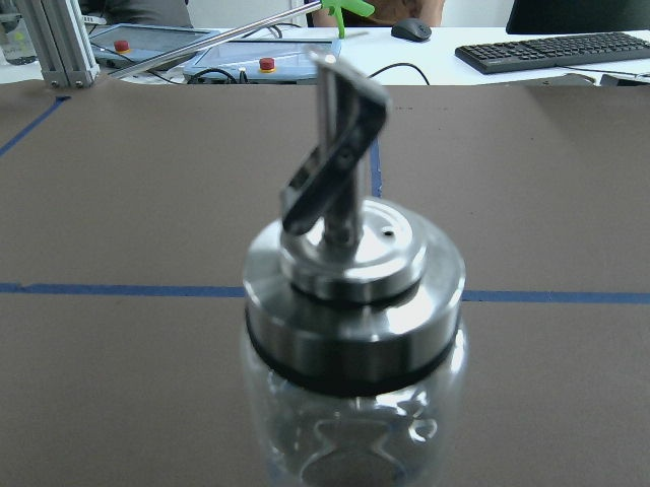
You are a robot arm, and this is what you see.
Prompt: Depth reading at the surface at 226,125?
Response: 55.0 centimetres, roughly.

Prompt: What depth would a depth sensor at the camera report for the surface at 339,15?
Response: Its depth is about 112.4 centimetres.

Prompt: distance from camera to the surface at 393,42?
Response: Close to 113.3 centimetres.

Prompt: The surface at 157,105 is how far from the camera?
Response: 59.6 centimetres.

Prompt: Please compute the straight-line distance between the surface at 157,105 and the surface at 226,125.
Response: Around 11.4 centimetres, point to point.

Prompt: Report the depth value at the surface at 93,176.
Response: 46.0 centimetres or so.

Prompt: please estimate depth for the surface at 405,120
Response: 55.8 centimetres from the camera.

